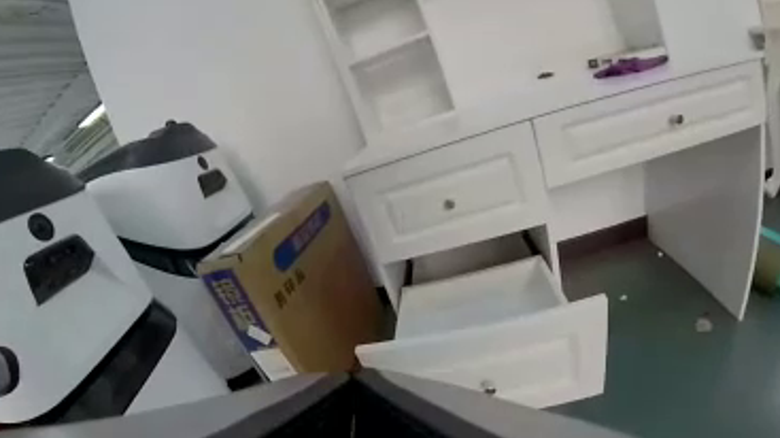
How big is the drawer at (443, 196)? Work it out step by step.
True size: about 37.7 cm
Edge pixels: (362, 217), (541, 171)
Size in the image = sqrt((541 - 362)^2 + (217 - 171)^2) = 185 px
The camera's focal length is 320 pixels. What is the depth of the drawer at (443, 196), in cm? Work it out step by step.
Depth = focal length * true size / size in the image = 320 * 37.7 / 185 = 65.2 cm
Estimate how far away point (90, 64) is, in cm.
136.2
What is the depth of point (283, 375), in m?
0.794
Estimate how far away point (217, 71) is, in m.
1.218
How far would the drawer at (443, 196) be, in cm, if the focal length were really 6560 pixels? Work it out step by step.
Depth = focal length * true size / size in the image = 6560 * 37.7 / 185 = 1336.8 cm
